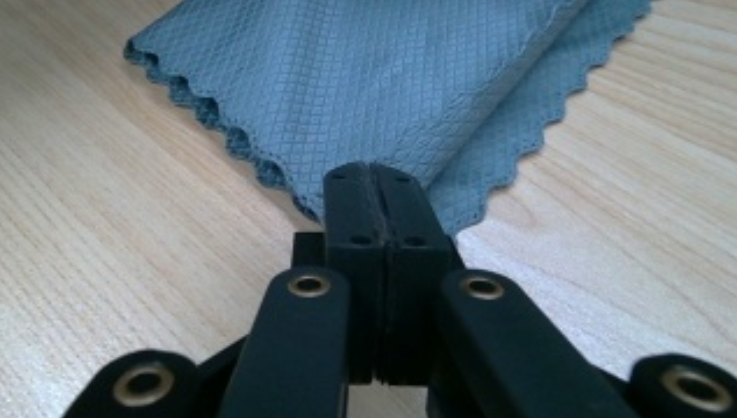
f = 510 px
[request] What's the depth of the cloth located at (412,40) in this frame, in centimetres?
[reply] 15.5 cm
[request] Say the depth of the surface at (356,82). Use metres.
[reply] 0.146 m
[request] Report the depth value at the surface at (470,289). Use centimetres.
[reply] 7.1 cm
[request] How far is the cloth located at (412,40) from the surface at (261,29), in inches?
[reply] 1.8 in
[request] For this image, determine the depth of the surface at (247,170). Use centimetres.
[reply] 13.0 cm
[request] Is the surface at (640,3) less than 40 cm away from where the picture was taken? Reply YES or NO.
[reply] YES
